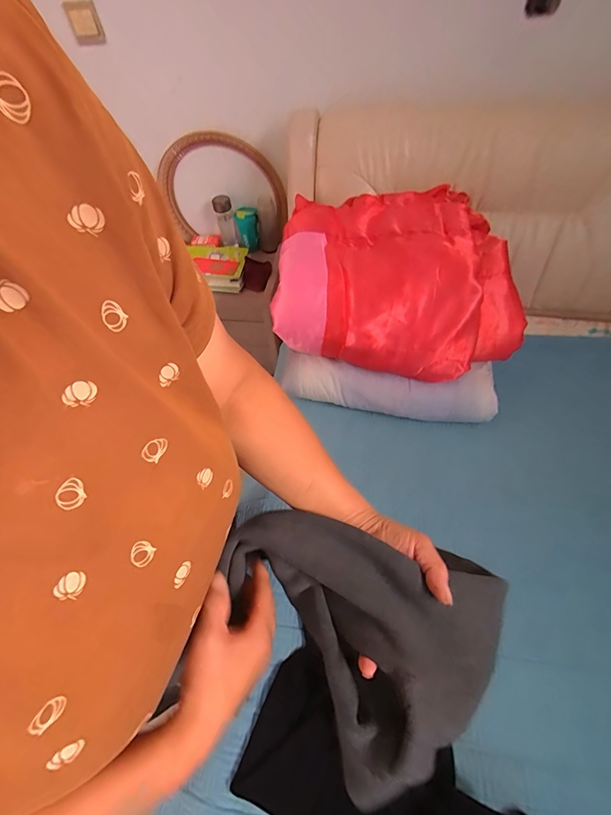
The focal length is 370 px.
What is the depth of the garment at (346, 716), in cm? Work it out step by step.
Edges: (326, 517), (326, 814)
Real size ≈ 30.3 cm
Apparent size = 814 - 517 = 297 px
Distance = focal length · real size / apparent size = 370 · 30.3 / 297 = 37.7 cm
